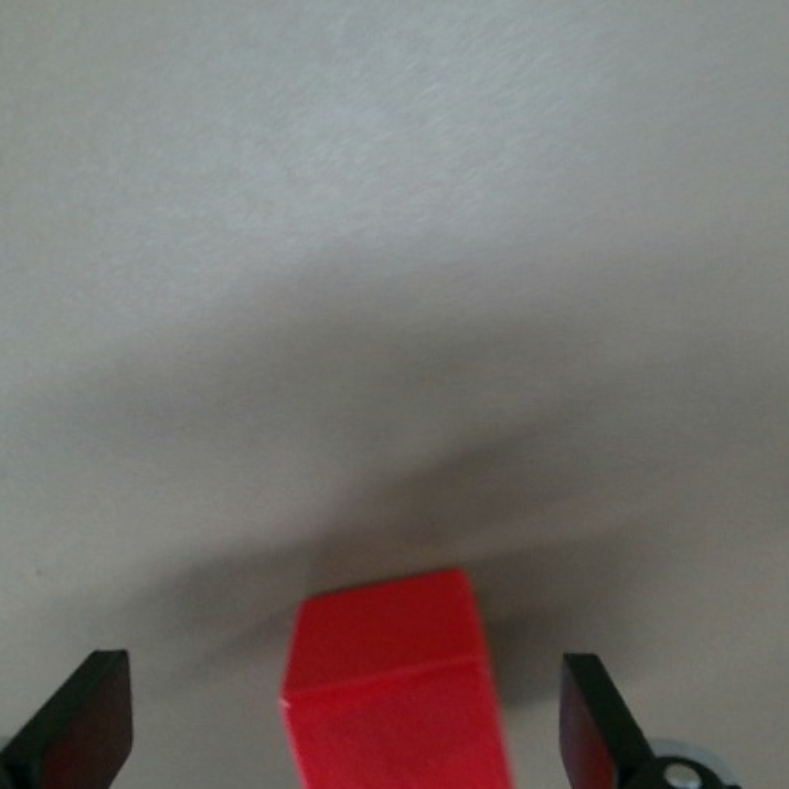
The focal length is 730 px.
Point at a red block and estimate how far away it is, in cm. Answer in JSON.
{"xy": [390, 697], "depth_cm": 17.0}
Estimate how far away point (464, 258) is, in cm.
19.2
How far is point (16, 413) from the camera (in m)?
0.197
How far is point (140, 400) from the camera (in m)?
0.197
